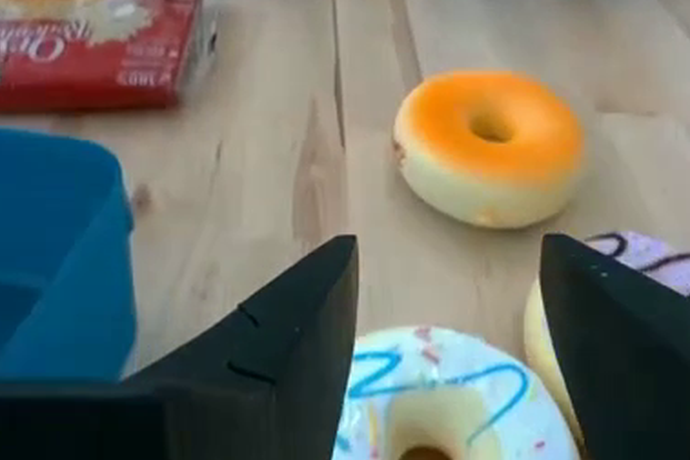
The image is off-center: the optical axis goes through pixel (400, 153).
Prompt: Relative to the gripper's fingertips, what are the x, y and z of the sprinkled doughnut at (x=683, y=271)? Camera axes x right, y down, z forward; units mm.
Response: (87, 22, 91)

